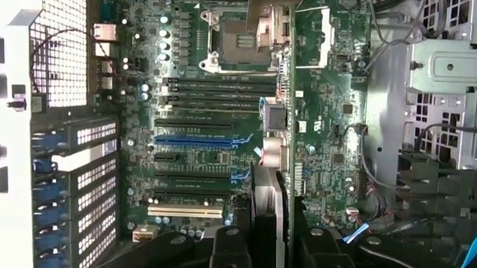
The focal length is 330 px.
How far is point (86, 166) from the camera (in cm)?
30.1
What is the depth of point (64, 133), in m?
0.268
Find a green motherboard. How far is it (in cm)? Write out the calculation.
Location: (193, 126)
Endpoints: (119, 95), (364, 103)
Size in the image = sqrt((364 - 119)^2 + (103 - 95)^2) = 245 px
Physical size: about 28.4 cm
Distance from the camera = focal length * physical size / size in the image = 330 * 28.4 / 245 = 38.3 cm
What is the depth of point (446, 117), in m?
0.327
